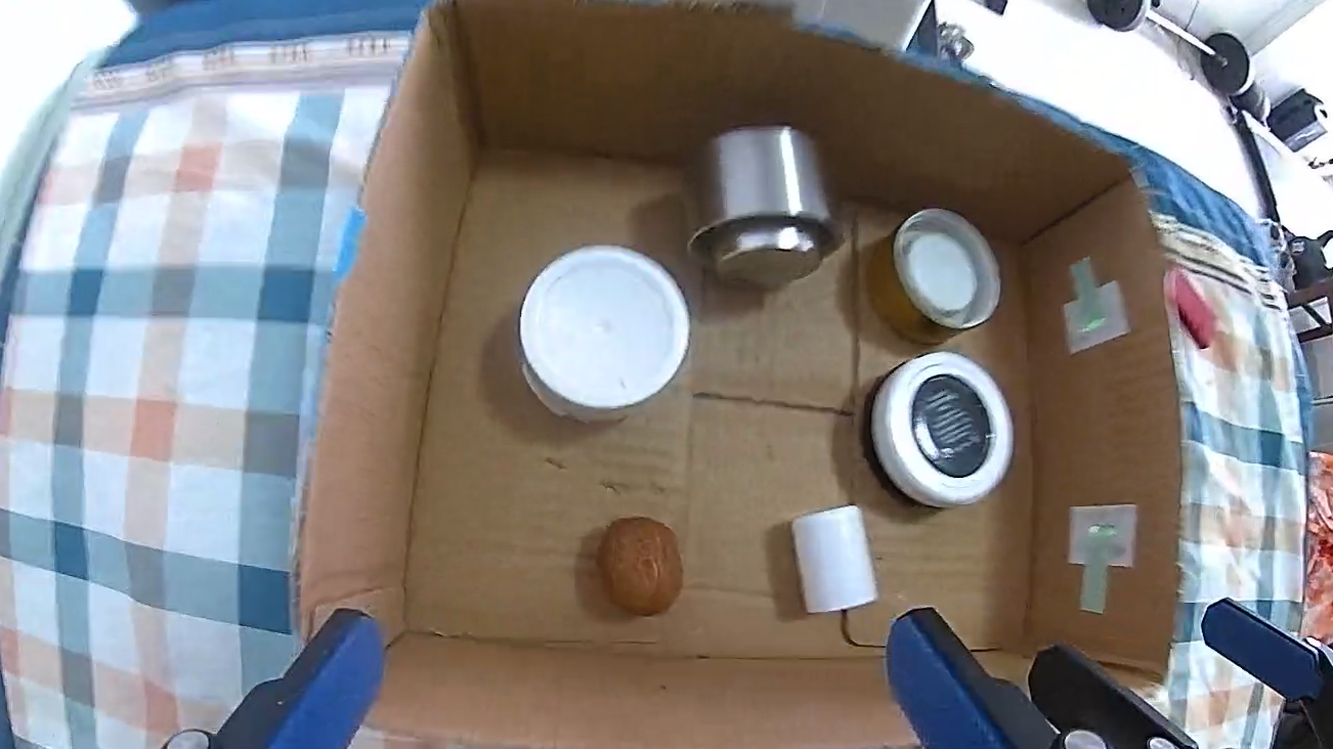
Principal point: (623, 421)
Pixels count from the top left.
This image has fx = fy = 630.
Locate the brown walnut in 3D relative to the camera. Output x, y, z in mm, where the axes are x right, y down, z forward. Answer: (5, 53, 245)
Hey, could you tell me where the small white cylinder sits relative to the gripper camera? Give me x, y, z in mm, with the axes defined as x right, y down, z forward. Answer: (88, 56, 259)
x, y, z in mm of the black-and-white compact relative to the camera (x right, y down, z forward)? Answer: (143, -1, 267)
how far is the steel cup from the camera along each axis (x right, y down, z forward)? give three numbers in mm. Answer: (54, -92, 240)
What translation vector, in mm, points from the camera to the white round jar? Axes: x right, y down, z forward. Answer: (-11, -40, 246)
